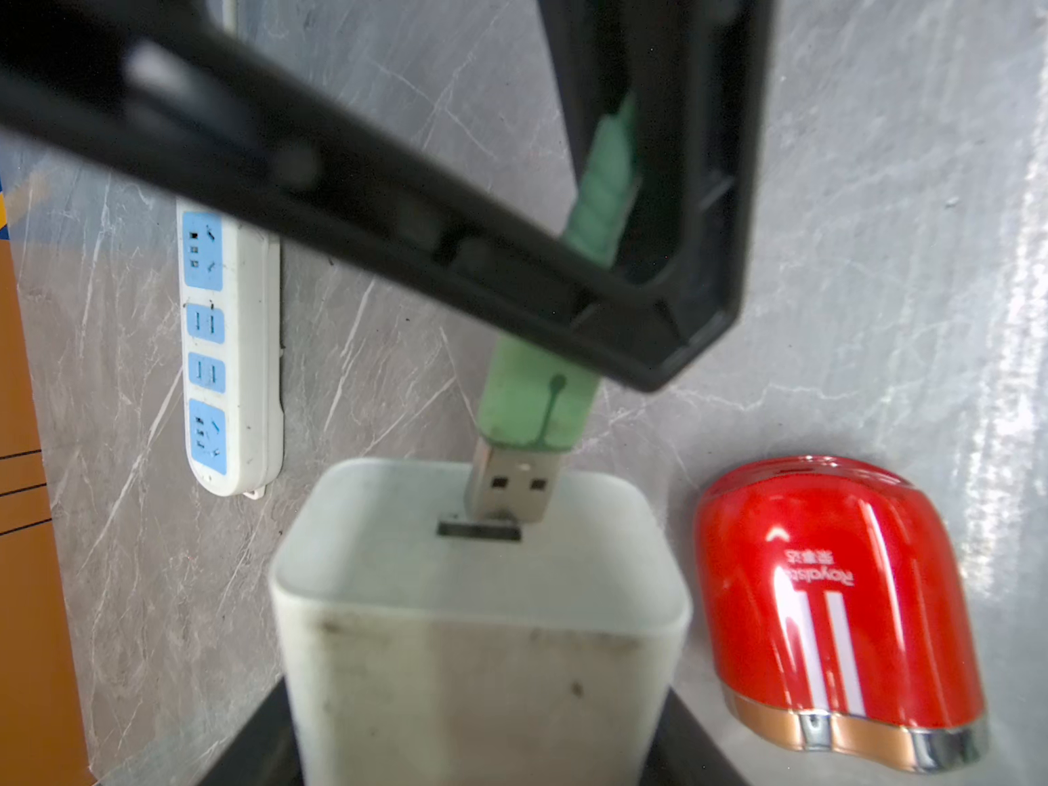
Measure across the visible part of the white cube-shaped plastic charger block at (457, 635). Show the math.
Physical size ≈ 4.9 cm
Edge pixels: (278, 635), (685, 635)
Size in the image = 685 - 278 = 407 px
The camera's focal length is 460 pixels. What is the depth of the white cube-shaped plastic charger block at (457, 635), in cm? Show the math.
Depth = focal length × physical size / size in the image = 460 × 4.9 / 407 = 5.5 cm
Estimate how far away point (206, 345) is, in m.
0.23
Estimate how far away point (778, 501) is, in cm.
11.6
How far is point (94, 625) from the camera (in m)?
0.45
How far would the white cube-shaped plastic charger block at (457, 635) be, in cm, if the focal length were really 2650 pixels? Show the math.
Depth = focal length × physical size / size in the image = 2650 × 4.9 / 407 = 31.9 cm
